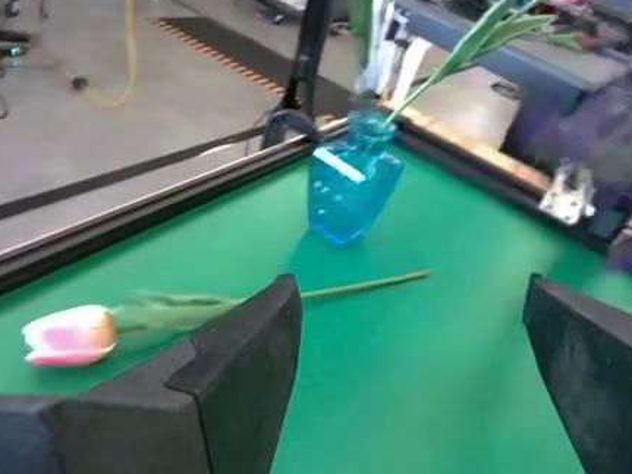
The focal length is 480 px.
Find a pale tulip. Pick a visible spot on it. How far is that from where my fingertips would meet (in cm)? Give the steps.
Where the fingertips would meet: at (419, 297), depth ≈ 11.0 cm
Pale tulip: at (72, 335), depth ≈ 28.3 cm
Forward = object depth - fingertip depth = 28.3 - 11.0 = 17.3 cm
Right of the fingertips ≈ -19.2 cm
Down from the fingertips ≈ 5.3 cm
Total distance = √(forward² + right² + down²) = √(17.3² + (-19.2)² + 5.3²) = 26.4 cm
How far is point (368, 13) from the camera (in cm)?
35.5
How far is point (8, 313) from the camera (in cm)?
31.1
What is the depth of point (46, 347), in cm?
27.8
